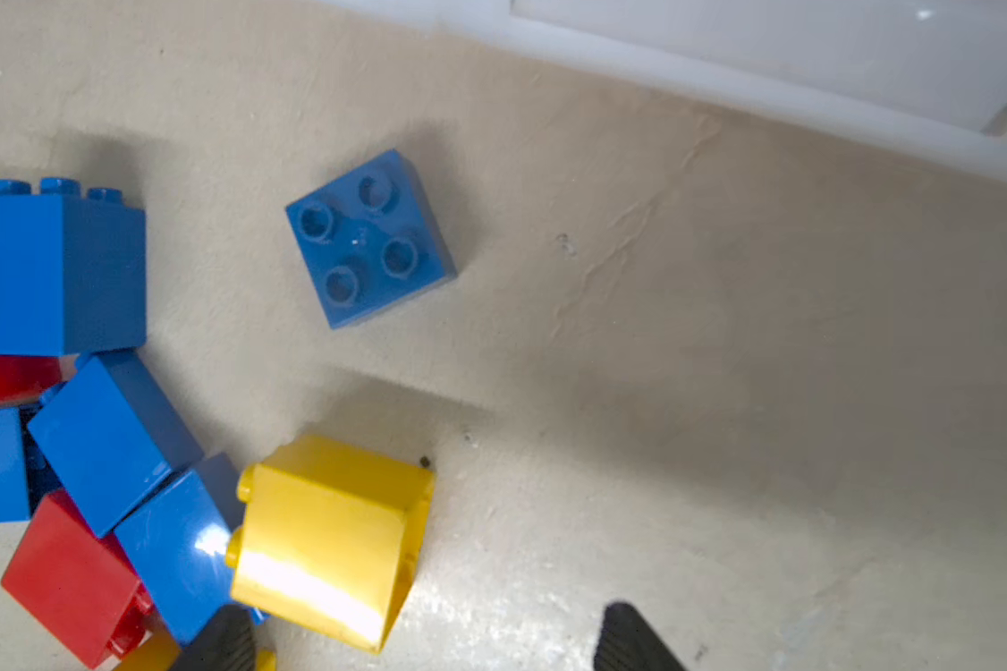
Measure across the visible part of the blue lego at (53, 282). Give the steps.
Real size ~ 4.5 cm
Edges: (53, 177), (53, 355)
Size in pixels = 355 - 177 = 178 px
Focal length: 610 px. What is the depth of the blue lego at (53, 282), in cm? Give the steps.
Distance from the camera = focal length * real size / size in pixels = 610 * 4.5 / 178 = 15.4 cm
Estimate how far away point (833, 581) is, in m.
0.15
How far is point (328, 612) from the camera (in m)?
0.14
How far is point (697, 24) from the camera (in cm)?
11.4
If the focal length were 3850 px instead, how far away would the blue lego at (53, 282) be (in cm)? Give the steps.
Distance from the camera = focal length * real size / size in pixels = 3850 * 4.5 / 178 = 97.3 cm
